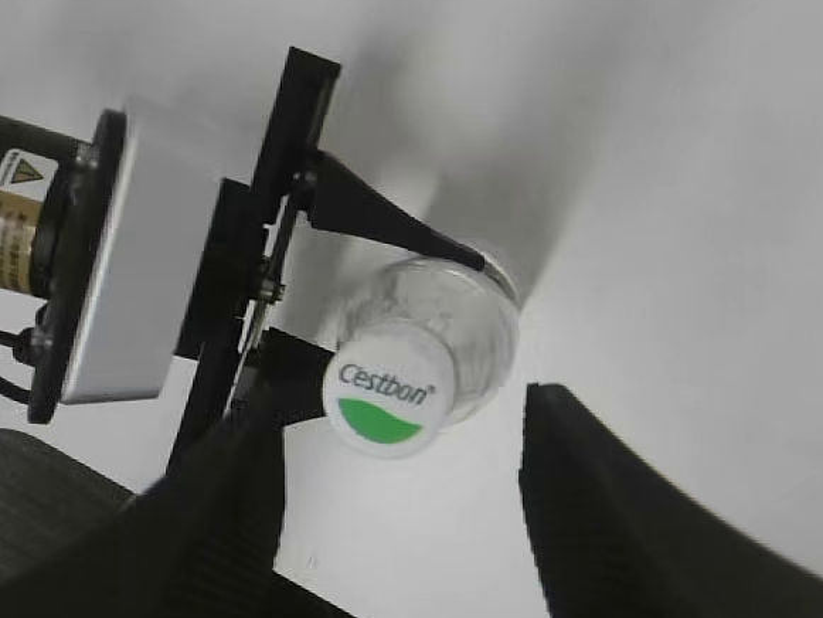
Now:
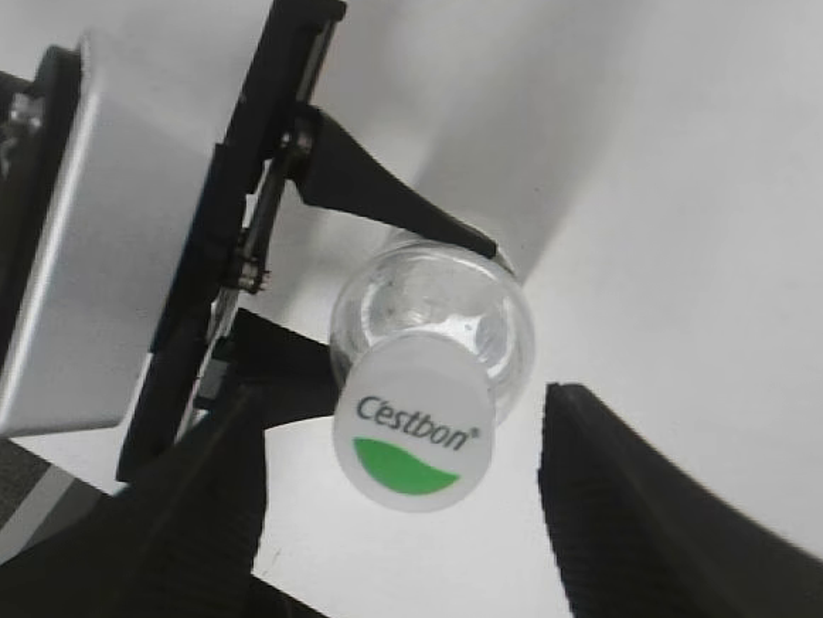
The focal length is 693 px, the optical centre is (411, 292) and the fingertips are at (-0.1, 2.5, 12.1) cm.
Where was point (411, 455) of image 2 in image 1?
[384, 410]
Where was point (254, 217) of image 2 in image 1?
[276, 244]
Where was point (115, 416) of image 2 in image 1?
[156, 387]
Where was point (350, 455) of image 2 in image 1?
[335, 411]
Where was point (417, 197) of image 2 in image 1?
[413, 221]
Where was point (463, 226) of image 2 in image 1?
[454, 243]
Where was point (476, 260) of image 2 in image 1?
[461, 269]
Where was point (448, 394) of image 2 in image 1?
[413, 363]
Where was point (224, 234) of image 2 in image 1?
[245, 253]
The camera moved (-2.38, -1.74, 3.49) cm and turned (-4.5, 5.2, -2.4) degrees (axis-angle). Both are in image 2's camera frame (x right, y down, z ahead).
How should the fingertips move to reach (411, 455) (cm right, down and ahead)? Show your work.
Same point in image 1: (384, 410)
Lens distortion: small
Corrected for the turn = (384, 410) rotated by (4.5, -5.2, 2.4) degrees = (317, 353)
Shift in y = 353 − 455 = -102 px
Pixels from centre = 353 − 292 = 61 px
Depth = (focal length × move down − pixels from centre × move ahead) / shift = (693 × (-1.74) − 61 × 3.49) / (-102) = (-1205.82 − 212.89) / (-102) = -1418.71 / (-102) = 13.9 cm
Right of the camera = (x − centre x) × depth / focal length = (411 − 411) × 13.9 / 693 = 0.0 cm
Down from the camera = (y − centre y) × depth / focal length = (455 − 292) × 13.9 / 693 = 3.3 cm
Offset = (right, down, depth) − fingertips = (0.0, 3.3, 13.9) − (-0.1, 2.5, 12.1) = (0.1, 0.8, 1.8) cm
If I closed now, would that point be between the fingertips? maybe
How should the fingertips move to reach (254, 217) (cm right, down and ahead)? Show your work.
Same point in image 1: (276, 244)
Lens distortion: small
Corrected for the turn = (276, 244) rotated by (4.5, -5.2, 2.4) degrees = (211, 180)
Shift in x = 211 − 254 = -43 px
Pixels from centre = 211 − 411 = -200 px
Depth = (focal length × move right − pixels from centre × move ahead) / shift = (693 × (-2.38) − (-200) × 3.49) / (-43) = (-1649.34 − (-698)) / (-43) = -951.34 / (-43) = 22.1 cm
Right of the camera = (x − centre x) × depth / focal length = (254 − 411) × 22.1 / 693 = -5.0 cm
Down from the camera = (y − centre y) × depth / focal length = (217 − 292) × 22.1 / 693 = -2.4 cm
Offset = (right, down, depth) − fingertips = (-5.0, -2.4, 22.1) − (-0.1, 2.5, 12.1) = (-4.9, -4.9, 10.0) cm
If I closed now, would that point be between the fingertips? no
